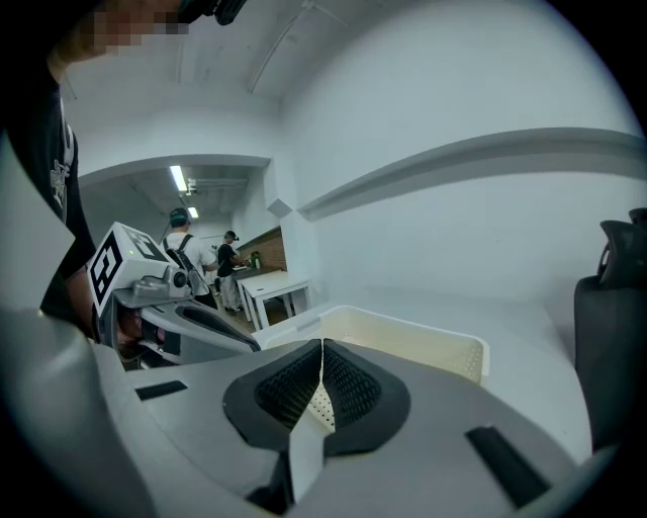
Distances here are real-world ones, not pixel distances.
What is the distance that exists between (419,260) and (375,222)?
1.324 ft

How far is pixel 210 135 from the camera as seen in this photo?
1.098m

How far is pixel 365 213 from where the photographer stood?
3.628 feet

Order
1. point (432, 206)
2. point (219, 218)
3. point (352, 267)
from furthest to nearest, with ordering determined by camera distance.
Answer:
1. point (219, 218)
2. point (352, 267)
3. point (432, 206)

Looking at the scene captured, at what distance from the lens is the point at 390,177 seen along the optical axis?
2.929 ft

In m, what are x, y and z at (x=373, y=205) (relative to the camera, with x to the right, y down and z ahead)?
(0.362, -0.395, 1.041)

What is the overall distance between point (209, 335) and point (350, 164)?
3.829 ft

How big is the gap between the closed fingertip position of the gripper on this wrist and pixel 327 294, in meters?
1.560

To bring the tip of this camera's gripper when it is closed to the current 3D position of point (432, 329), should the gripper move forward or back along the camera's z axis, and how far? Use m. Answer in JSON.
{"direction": "forward", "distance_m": 0.139}

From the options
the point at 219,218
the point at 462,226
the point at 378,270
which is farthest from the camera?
the point at 219,218

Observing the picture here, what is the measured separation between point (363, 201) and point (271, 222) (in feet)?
5.512

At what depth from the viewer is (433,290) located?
80.8cm

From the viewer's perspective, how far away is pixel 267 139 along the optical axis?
142.2 cm

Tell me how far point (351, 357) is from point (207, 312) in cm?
15.4

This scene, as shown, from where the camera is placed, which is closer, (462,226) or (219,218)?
(462,226)

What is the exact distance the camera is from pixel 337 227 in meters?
1.355

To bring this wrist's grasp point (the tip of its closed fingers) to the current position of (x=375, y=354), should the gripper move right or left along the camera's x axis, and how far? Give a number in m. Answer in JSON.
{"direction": "right", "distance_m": 0.040}

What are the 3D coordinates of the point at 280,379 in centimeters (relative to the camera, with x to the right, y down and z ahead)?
(-2.1, 6.0, 6.4)

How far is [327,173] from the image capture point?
114.5 centimetres

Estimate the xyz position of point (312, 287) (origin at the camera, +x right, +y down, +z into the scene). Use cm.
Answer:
(-11.7, 30.5, 168.5)

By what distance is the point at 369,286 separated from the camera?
1.187 m

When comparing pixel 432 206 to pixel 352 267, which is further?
pixel 352 267

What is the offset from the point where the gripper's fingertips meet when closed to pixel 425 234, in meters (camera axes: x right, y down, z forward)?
(0.611, -0.210, 0.698)

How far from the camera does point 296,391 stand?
0.074m

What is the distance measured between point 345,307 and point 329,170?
1107 mm

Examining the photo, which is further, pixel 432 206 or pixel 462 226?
pixel 432 206

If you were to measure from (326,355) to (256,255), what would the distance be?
3515 millimetres
